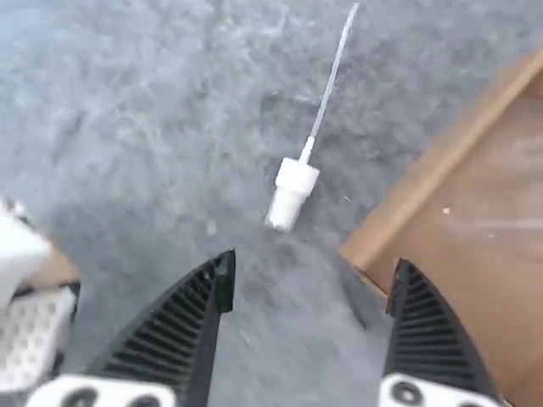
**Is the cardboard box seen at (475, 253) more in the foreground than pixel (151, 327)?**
no

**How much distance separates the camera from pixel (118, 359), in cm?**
8.4 centimeters

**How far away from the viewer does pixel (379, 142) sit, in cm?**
23.8 centimeters

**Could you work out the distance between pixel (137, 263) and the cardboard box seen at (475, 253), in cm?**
21.1 centimeters

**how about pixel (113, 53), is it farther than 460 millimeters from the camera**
no

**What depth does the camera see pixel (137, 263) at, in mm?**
240 millimeters

